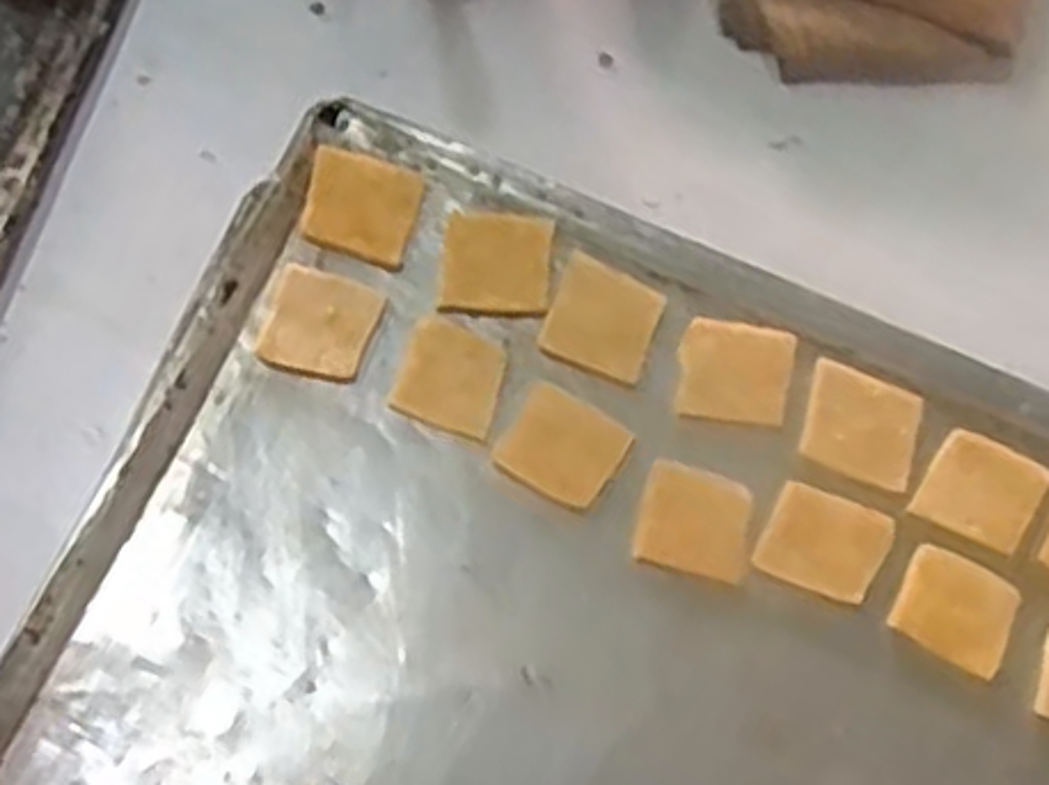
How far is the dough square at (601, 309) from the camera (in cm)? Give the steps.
Endpoints: (551, 300), (652, 340)
Actual size ≈ 3.3 cm
Size in the image = √((652 - 551)² + (340 - 300)²) = 109 px
Focal length ≈ 1300 px
Distance = focal length × actual size / size in the image = 1300 × 3.3 / 109 = 39.4 cm
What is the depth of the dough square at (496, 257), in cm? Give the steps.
Endpoints: (439, 265), (551, 265)
Actual size ≈ 3.5 cm
Size in the image = 551 - 439 = 112 px
Distance = focal length × actual size / size in the image = 1300 × 3.5 / 112 = 40.6 cm
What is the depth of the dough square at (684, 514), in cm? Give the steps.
Endpoints: (638, 508), (748, 535)
Actual size ≈ 3.4 cm
Size in the image = √((748 - 638)² + (535 - 508)²) = 113 px
Distance = focal length × actual size / size in the image = 1300 × 3.4 / 113 = 39.1 cm
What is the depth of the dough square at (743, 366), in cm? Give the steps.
Endpoints: (677, 365), (791, 380)
Actual size ≈ 3.5 cm
Size in the image = √((791 - 677)² + (380 - 365)²) = 115 px
Distance = focal length × actual size / size in the image = 1300 × 3.5 / 115 = 39.6 cm
